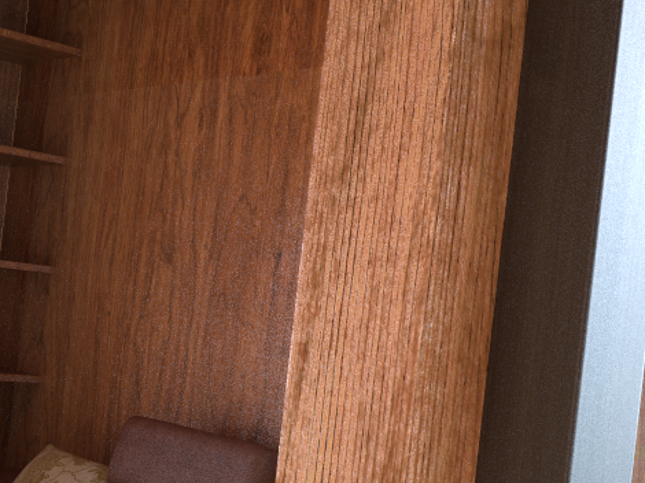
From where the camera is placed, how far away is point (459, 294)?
0.63m

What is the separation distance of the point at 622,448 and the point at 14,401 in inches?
155

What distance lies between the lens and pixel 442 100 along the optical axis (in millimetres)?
621

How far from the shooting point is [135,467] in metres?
3.27

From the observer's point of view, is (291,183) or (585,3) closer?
(585,3)

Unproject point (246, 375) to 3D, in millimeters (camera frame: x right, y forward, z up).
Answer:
(-211, 3356, -371)

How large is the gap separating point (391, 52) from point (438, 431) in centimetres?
20

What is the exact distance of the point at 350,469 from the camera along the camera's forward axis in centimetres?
64

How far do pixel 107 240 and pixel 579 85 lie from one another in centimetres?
345

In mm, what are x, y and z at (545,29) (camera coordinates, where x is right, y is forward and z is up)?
(118, 648, 112)

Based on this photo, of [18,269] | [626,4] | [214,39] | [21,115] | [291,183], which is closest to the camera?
[626,4]

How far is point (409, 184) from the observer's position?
0.63 m

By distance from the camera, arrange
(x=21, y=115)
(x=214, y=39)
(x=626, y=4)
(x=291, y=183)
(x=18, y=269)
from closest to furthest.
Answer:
1. (x=626, y=4)
2. (x=291, y=183)
3. (x=214, y=39)
4. (x=18, y=269)
5. (x=21, y=115)

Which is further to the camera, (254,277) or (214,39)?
(214,39)

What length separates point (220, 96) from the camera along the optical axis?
3608 mm

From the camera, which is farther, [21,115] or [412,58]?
[21,115]

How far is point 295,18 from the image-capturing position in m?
3.39

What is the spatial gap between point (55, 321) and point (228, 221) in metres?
0.98

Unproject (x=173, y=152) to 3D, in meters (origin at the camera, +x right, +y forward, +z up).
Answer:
(-0.46, 3.75, 0.27)

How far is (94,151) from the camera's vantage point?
411 cm

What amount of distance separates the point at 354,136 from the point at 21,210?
12.9ft

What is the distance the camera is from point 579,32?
63 cm

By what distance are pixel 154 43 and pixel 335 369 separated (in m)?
3.37
